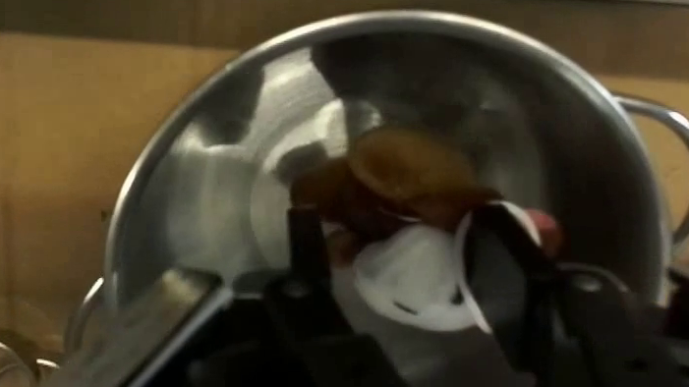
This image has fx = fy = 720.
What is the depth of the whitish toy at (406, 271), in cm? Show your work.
Physical size ≈ 2.3 cm
Edge pixels: (396, 234), (421, 327)
Size in the image = √((421 − 396)² + (327 − 234)²) = 96 px
Depth = focal length × physical size / size in the image = 720 × 2.3 / 96 = 17.2 cm
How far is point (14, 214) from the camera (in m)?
0.204
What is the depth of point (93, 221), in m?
0.206
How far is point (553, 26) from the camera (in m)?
0.195
